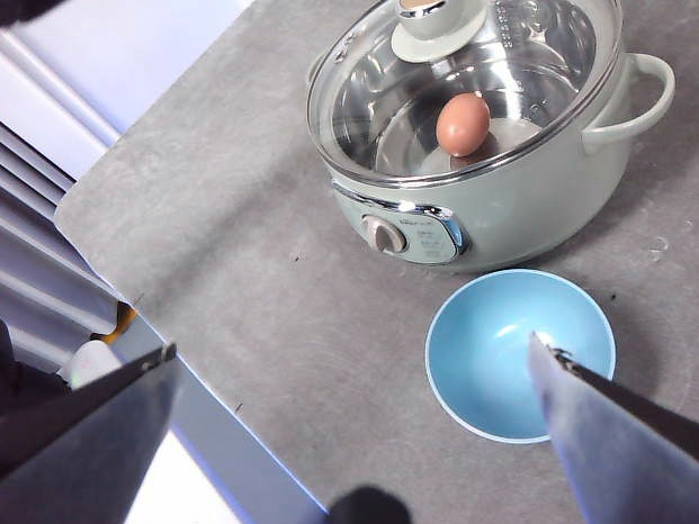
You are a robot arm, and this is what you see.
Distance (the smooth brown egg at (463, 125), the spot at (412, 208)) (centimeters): 11.5
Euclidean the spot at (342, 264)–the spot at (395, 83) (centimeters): 17.8
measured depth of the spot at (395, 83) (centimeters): 45.9
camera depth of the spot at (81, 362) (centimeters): 60.5
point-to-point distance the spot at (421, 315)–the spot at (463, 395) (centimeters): 9.0
